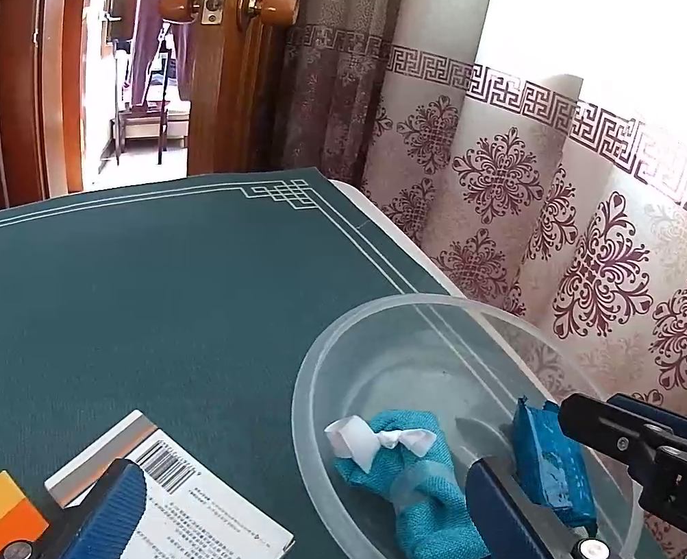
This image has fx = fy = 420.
Measured point to point, the surface at (x=411, y=291) and the orange block at pixel (x=5, y=525) are 33.0 centimetres apart.
Measured point to point, the white barcode box at pixel (x=195, y=540) and the surface at (x=622, y=346) are 38.8 centimetres apart.
Between the white barcode box at pixel (x=195, y=540) and the surface at (x=622, y=346), the object deeper in the scene is the surface at (x=622, y=346).
The orange block at pixel (x=5, y=525) is at a depth of 10.8 centimetres.
By my estimate, the surface at (x=422, y=153) is 72.3 centimetres from the camera.
The surface at (x=297, y=134) appears at a camera distance of 82.1 centimetres.
